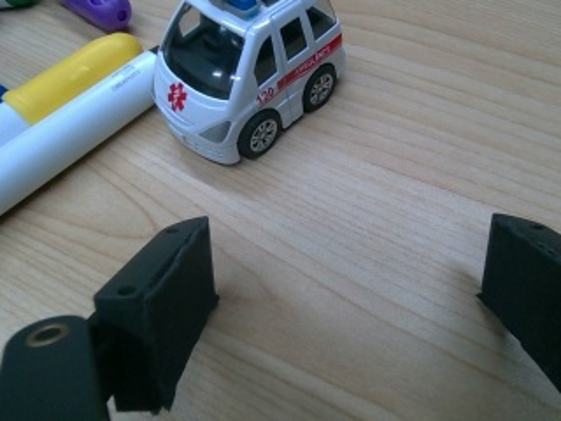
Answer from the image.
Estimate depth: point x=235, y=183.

The depth is 124 mm.

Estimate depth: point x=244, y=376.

The depth is 95 mm.

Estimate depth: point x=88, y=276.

The depth is 112 mm.

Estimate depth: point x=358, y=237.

The depth is 110 mm.

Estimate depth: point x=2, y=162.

The depth is 117 mm.

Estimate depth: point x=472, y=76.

The depth is 139 mm.

